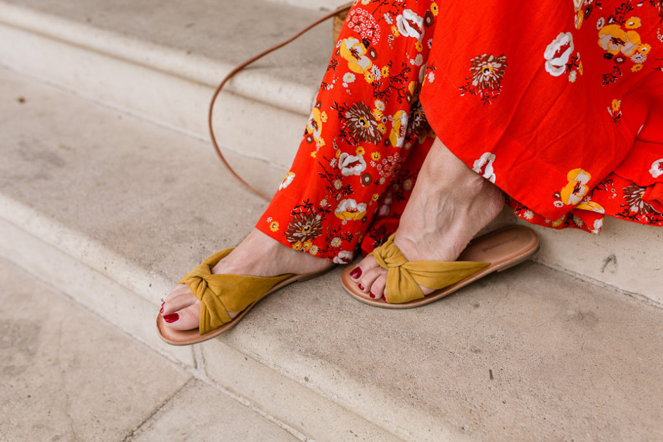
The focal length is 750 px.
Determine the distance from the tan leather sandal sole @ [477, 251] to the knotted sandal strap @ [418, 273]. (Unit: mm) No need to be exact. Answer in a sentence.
The distance of the tan leather sandal sole @ [477, 251] from the knotted sandal strap @ [418, 273] is about 97 mm.
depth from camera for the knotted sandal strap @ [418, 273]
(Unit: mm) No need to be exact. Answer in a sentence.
The scene depth at the knotted sandal strap @ [418, 273] is 848 mm.
